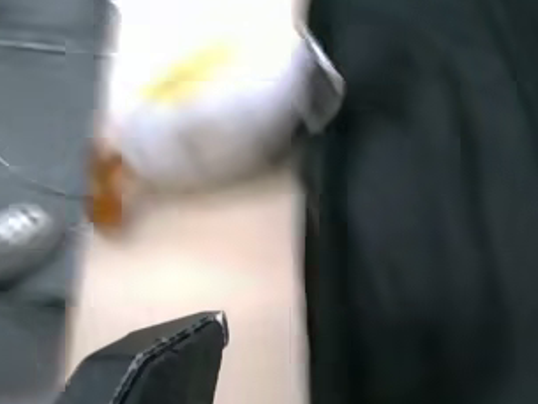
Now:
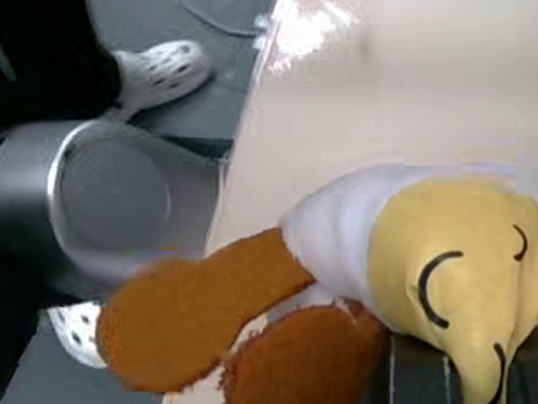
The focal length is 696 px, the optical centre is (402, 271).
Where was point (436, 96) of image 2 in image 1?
[217, 227]
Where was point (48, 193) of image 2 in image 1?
out of view
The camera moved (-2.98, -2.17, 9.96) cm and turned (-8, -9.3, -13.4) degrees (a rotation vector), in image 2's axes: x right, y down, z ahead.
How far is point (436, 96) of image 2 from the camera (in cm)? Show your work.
In image 1: (217, 227)
Lens distortion: small
With the camera's turn undone = (217, 227) rotated by (8, 9.3, 13.4) degrees = (357, 102)
Disparity in x = 357 - 436 = -79 px
Pixels from centre = 357 - 402 = -45 px
Depth = (focal length · move right - pixels from centre · move ahead) / disparity = (696 · (-2.98) - (-45) · 9.96) / (-79) = (-2074.08 - (-448.2)) / (-79) = -1625.88 / (-79) = 20.6 cm
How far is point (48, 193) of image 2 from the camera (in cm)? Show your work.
In image 1: out of view, so can't triangulate
Estimated depth ≈ 31.3 cm
